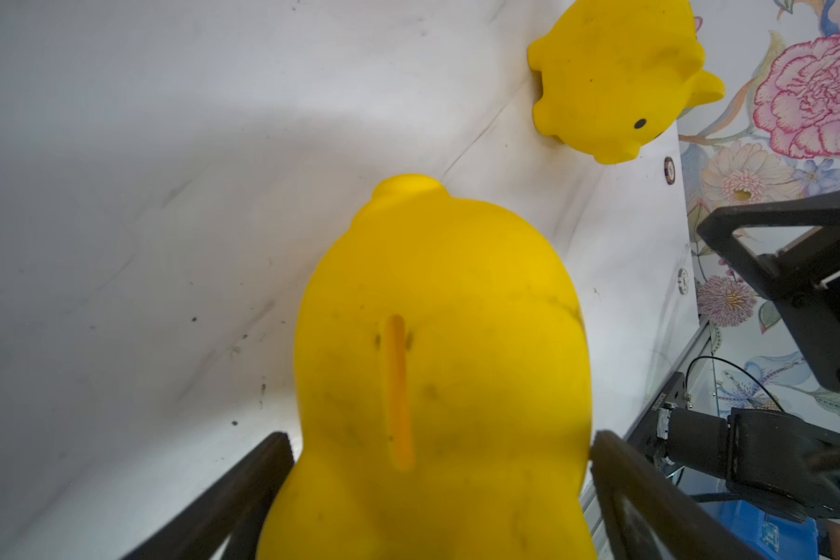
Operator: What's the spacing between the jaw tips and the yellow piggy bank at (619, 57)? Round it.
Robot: The fingertips are 24 cm from the yellow piggy bank at (619, 57).
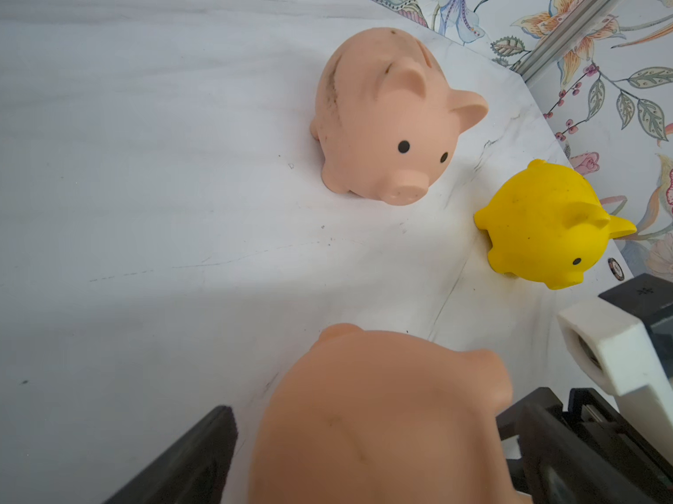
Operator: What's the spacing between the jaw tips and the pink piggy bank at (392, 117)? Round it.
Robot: The fingertips are 15 cm from the pink piggy bank at (392, 117).
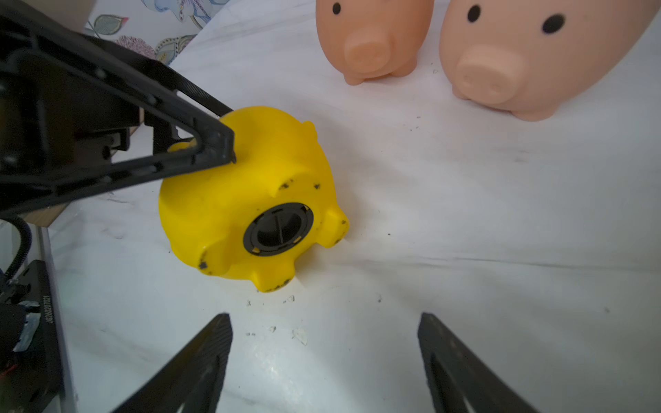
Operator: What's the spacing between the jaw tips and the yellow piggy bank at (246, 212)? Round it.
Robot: The fingertips are 6 cm from the yellow piggy bank at (246, 212).
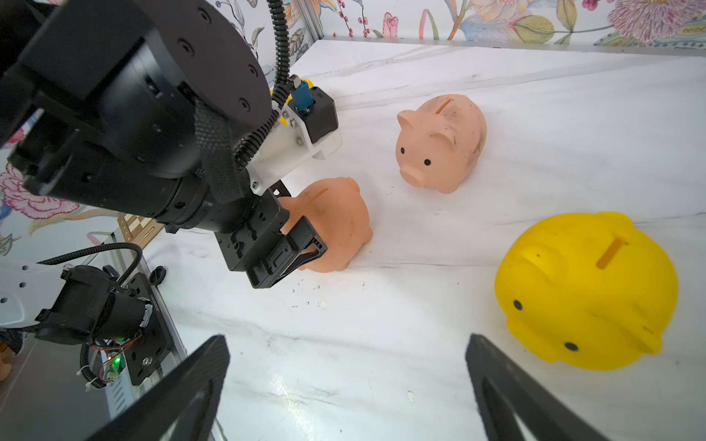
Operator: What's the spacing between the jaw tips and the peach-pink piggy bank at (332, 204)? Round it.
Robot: The fingertips are 19 cm from the peach-pink piggy bank at (332, 204).
